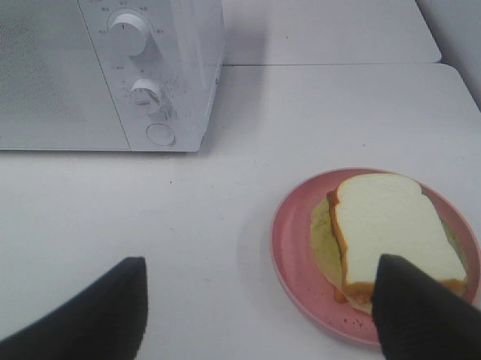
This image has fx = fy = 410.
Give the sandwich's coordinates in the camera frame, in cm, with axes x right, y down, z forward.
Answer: [11.8, 3.6, 41.3]
